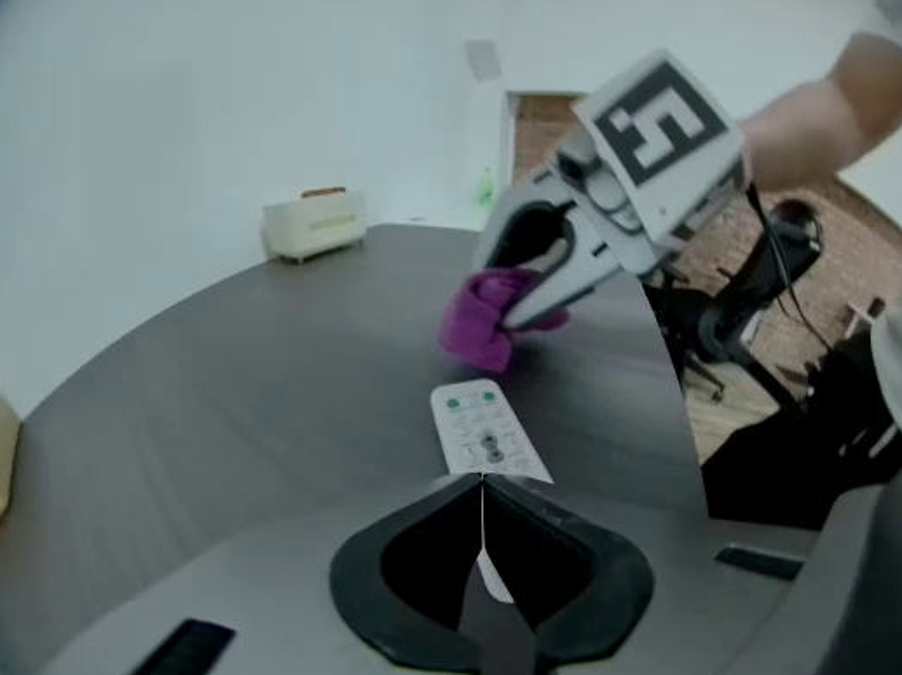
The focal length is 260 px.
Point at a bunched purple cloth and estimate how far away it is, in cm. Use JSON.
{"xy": [480, 316], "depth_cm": 18.1}
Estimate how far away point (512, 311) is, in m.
0.186
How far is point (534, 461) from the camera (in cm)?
14.5
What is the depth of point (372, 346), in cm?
25.6
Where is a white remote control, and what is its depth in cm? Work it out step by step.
Position in the image: (487, 431)
Edges: (445, 462), (519, 421)
Size in pixels = √((519 - 445)² + (462 - 421)²) = 85 px
Actual size ≈ 5.3 cm
Depth = focal length × actual size / size in pixels = 260 × 5.3 / 85 = 16.2 cm
